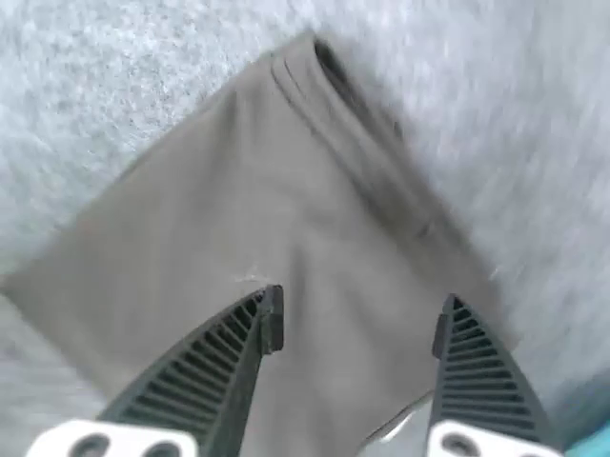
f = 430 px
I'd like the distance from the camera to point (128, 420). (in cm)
8.0 cm.

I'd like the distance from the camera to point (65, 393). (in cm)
20.0 cm.

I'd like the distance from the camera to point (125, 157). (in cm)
18.9 cm.

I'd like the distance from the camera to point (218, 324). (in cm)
11.1 cm.

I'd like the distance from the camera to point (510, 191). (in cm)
20.3 cm.

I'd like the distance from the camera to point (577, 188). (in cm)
20.5 cm.

